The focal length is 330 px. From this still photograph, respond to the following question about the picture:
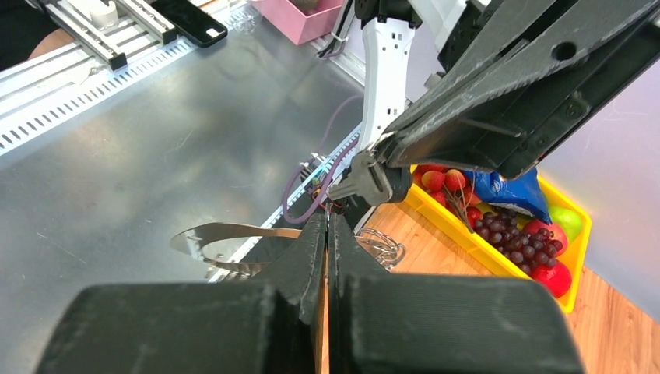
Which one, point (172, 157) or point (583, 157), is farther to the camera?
point (583, 157)

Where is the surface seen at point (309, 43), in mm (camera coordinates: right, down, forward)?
(-39, -322, 757)

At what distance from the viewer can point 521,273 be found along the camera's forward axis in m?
0.570

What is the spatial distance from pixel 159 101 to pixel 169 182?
16.0 cm

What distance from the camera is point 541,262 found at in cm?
57.3

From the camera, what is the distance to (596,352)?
24.48 inches

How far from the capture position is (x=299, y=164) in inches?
23.86

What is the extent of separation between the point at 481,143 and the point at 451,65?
14.2 centimetres

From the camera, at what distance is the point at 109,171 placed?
501 millimetres

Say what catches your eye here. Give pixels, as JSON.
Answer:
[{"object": "hoop", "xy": [226, 232]}]

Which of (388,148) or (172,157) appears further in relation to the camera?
(172,157)

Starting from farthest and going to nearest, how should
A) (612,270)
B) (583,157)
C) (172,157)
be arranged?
(612,270) → (583,157) → (172,157)

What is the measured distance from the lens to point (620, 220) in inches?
25.99

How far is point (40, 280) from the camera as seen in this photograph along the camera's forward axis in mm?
416

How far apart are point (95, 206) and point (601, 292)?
3.122 feet

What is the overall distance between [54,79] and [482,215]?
787 millimetres

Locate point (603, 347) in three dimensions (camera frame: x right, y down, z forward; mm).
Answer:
(528, 310, 631)

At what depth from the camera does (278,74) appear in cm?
68.9
